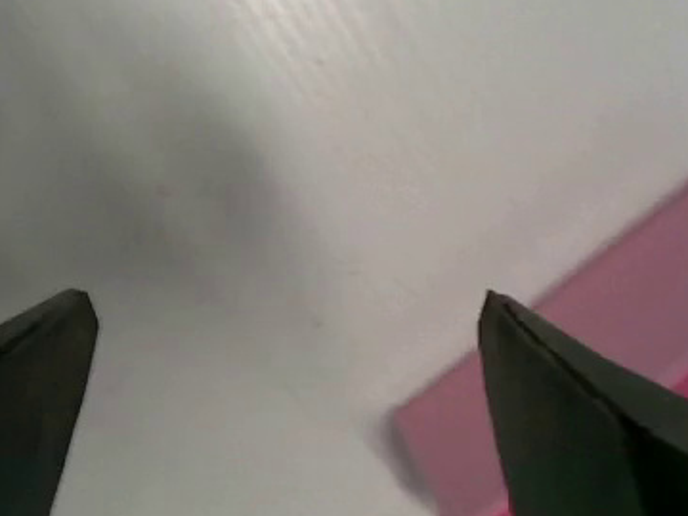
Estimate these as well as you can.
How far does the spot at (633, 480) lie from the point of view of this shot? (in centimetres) 8.2 cm.
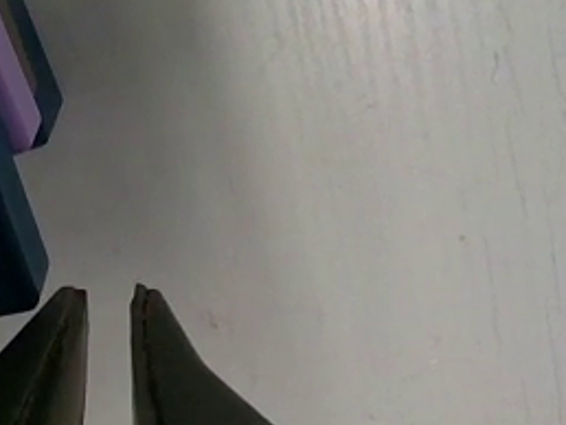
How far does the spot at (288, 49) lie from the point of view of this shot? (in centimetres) 20.2 cm.
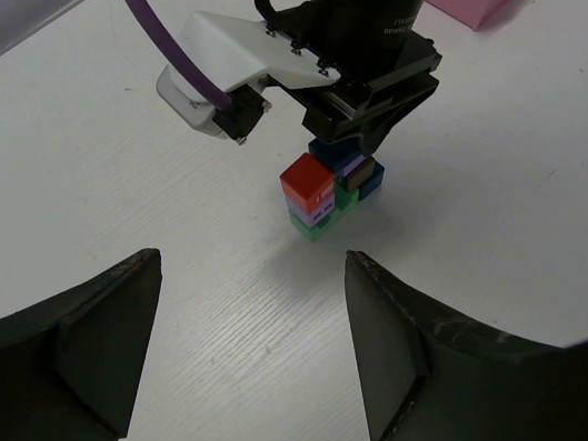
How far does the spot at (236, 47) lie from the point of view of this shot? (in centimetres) 19.6 cm.
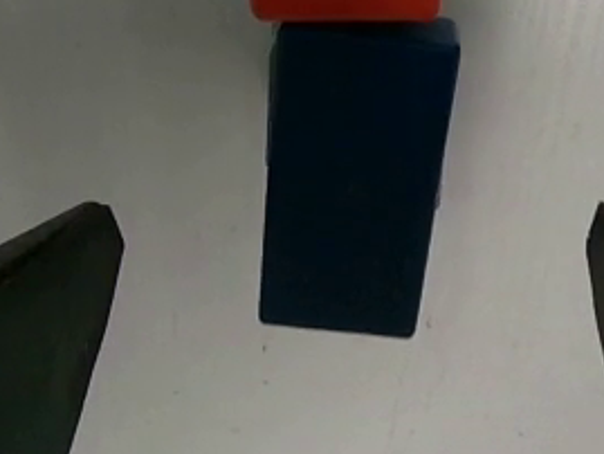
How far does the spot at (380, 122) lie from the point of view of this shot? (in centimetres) 14.4 cm.
